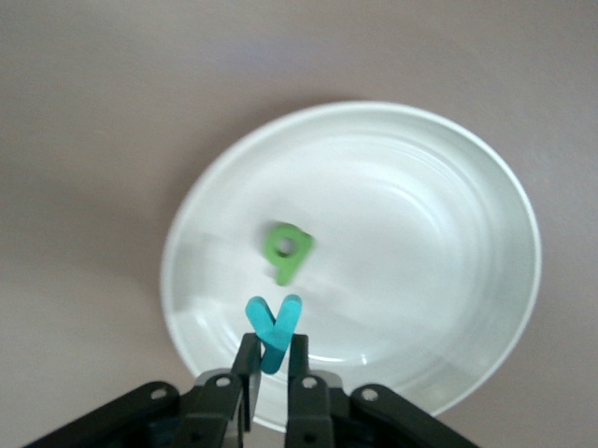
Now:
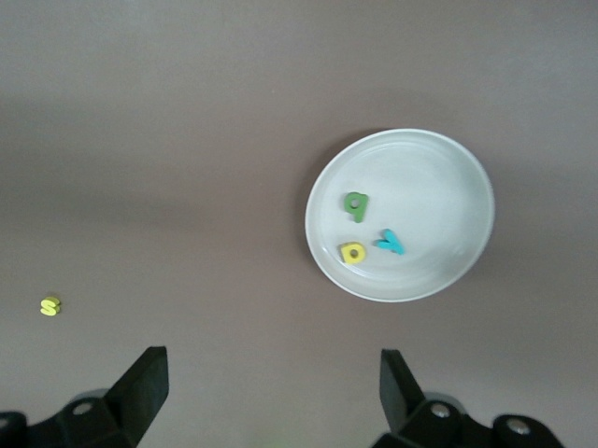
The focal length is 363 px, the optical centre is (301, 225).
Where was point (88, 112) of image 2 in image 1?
out of view
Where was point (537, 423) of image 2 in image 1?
on the gripper
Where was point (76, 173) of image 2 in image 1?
out of view
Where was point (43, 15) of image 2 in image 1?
out of view
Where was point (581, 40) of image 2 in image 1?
out of view
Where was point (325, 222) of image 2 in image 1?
[216, 267]
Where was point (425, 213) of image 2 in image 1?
[406, 299]
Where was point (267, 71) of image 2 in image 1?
out of view
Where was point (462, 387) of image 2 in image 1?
out of view
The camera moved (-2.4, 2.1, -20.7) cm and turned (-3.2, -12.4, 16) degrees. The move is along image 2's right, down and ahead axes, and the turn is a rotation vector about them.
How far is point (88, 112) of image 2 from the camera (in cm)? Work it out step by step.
Match in image 1: out of view, so can't triangulate
Depth ≈ 38.2 cm
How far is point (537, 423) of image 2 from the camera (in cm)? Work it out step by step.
Match in image 1: it moves with the camera, so can't triangulate
Depth ≈ 9.6 cm
